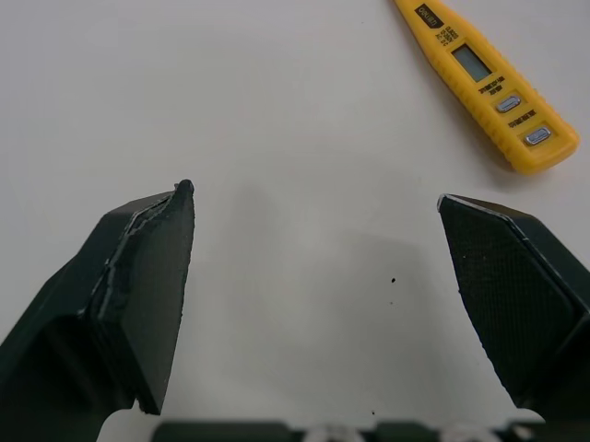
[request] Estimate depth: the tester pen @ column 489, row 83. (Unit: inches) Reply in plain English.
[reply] 5.3 inches from the camera.
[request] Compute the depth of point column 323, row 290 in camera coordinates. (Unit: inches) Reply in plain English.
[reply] Point column 323, row 290 sits about 4.4 inches away.
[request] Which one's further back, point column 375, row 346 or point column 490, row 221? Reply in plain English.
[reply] Probably point column 375, row 346.
